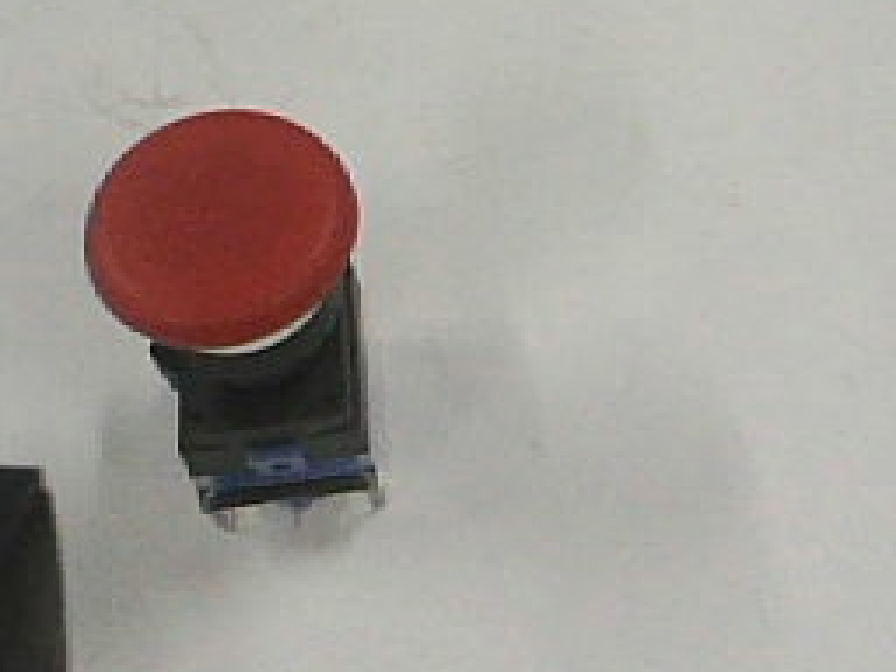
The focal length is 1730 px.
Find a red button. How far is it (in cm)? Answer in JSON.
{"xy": [222, 222], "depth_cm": 24.8}
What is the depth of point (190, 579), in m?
0.296
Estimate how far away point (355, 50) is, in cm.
35.8
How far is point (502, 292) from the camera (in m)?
0.326
